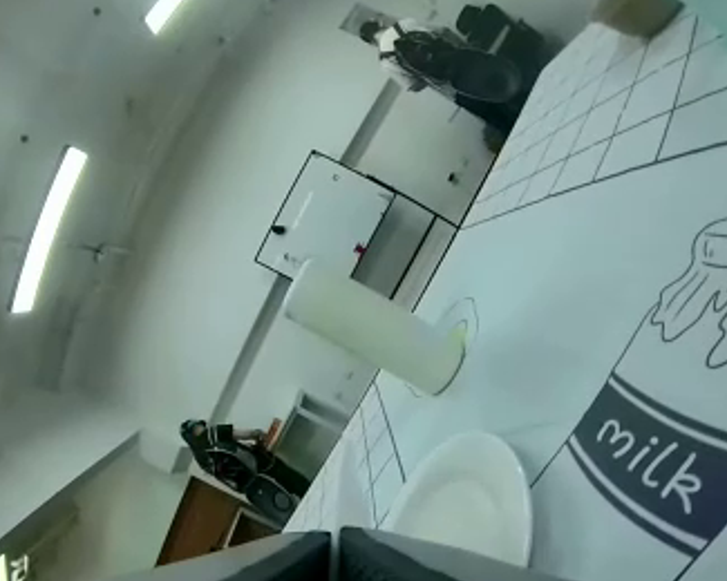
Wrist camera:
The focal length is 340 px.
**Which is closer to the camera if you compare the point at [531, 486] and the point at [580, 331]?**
the point at [531, 486]

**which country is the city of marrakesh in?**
marrakesh is in morocco.

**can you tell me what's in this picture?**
it's a tilted view of a room from just above a table with a printed milk design, with a pale cylinder and a white dish on it, and people and a whiteboard in the background.

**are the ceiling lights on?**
yes, they're lit.

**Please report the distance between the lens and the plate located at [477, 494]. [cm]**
16.9 centimeters

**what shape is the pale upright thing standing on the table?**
it's a cylinder.

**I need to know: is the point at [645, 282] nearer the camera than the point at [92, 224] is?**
yep

